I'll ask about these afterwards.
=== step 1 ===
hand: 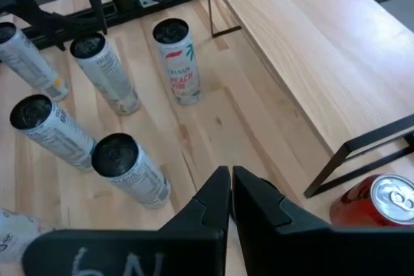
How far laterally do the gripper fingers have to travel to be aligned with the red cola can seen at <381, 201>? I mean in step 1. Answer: right by 17.7 cm
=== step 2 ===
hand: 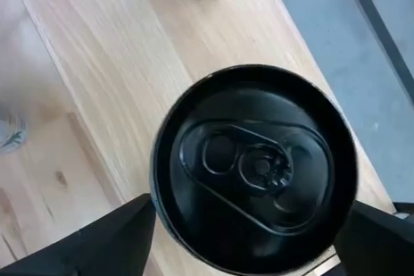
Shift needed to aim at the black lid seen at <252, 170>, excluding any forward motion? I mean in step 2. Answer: right by 0.0 cm; up by 2.0 cm
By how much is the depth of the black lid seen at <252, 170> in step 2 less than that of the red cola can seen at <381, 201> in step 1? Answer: 17.7 cm
